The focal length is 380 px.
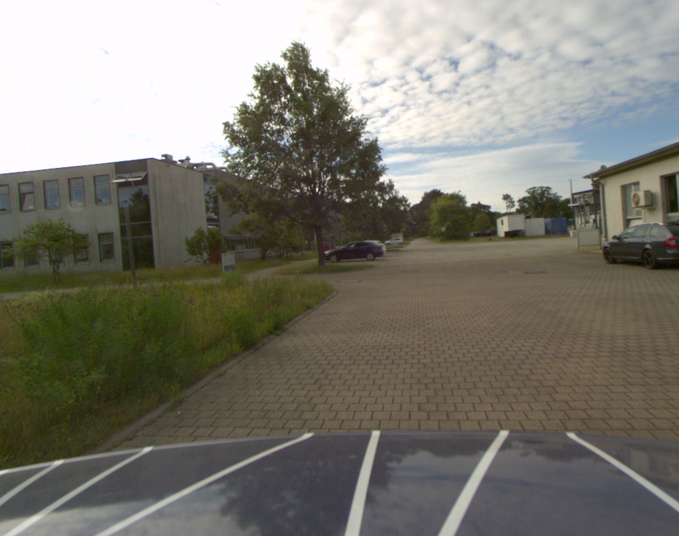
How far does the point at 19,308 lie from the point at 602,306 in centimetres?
1645

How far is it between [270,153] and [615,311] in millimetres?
16130

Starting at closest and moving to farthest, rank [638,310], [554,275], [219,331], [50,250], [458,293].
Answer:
[219,331] → [638,310] → [458,293] → [554,275] → [50,250]

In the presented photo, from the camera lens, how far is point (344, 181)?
1889 cm

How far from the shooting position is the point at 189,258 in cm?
2989

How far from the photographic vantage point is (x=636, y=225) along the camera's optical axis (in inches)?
646

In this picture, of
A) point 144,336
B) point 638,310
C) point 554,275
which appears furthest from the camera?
point 554,275

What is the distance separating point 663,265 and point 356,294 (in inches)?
368

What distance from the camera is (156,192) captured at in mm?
26641

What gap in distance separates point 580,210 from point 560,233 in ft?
40.6

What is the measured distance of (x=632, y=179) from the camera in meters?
16.0

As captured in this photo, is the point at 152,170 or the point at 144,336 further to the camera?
the point at 152,170

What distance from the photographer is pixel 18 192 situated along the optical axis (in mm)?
28774

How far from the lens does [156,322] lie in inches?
178

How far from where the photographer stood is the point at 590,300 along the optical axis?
7.82 m

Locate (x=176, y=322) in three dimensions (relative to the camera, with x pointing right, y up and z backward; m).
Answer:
(-1.97, -0.66, -4.99)

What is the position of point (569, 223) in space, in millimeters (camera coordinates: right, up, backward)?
(37022, 7032, -56770)

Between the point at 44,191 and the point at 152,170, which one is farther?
the point at 44,191

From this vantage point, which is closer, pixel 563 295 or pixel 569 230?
pixel 563 295

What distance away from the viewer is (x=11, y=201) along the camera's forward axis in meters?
28.9

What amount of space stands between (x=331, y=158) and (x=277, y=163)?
3127 mm

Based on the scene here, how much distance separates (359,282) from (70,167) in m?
24.0

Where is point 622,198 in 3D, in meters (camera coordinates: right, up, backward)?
(13.89, 3.35, -17.02)
